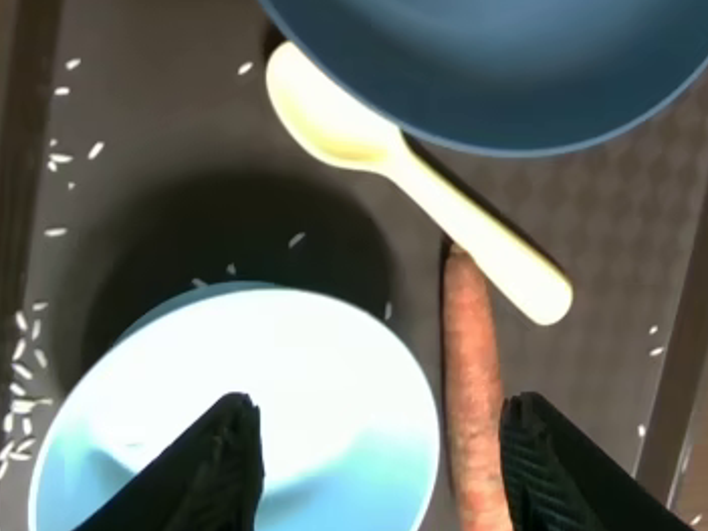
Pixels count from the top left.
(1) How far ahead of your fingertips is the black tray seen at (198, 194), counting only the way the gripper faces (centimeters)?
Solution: 12.4 centimeters.
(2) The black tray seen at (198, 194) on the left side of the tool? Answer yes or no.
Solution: Yes.
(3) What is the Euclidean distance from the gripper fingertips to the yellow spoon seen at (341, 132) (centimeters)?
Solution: 13.9 centimeters.
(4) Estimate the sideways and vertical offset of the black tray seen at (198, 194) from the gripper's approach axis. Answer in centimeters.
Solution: Left by 5.8 centimeters, then down by 2.4 centimeters.
